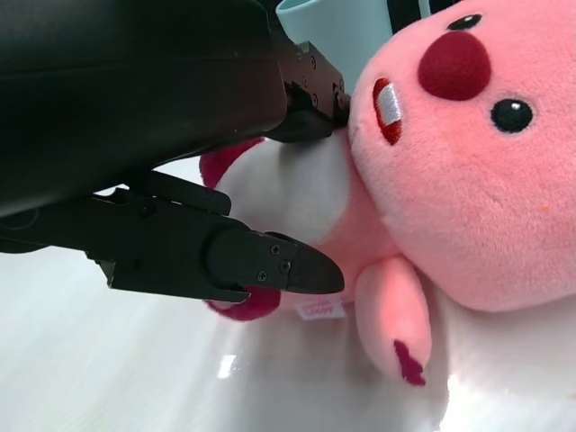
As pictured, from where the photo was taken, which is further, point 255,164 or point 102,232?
point 255,164

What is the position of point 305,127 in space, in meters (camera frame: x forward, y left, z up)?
(0.124, -0.004, 0.031)

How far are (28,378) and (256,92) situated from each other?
26.7 centimetres

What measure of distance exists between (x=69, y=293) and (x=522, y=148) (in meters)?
0.32

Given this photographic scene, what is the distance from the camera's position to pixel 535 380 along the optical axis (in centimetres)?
12.6

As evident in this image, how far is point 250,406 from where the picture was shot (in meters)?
0.16

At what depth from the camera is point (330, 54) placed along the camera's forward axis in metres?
0.24

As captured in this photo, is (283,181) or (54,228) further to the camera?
(283,181)

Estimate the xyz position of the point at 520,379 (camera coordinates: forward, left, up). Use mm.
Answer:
(127, -82, -59)

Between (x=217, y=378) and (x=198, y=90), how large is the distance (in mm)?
150

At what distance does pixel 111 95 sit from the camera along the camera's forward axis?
0.191 ft

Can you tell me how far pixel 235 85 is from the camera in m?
0.08

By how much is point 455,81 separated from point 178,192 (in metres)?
0.09

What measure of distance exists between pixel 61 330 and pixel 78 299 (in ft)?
0.09

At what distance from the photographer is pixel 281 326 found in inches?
7.25

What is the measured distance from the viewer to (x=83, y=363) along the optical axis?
8.70 inches

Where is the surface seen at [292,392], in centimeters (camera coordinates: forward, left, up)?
(15.6, 0.0, -7.8)

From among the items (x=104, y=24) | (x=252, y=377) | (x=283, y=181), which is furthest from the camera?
(x=252, y=377)

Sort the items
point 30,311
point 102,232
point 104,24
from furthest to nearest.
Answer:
point 30,311 > point 102,232 > point 104,24

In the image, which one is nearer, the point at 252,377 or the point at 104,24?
the point at 104,24

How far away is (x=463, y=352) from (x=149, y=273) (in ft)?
0.40

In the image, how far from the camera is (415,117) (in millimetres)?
107

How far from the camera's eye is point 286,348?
0.17 meters
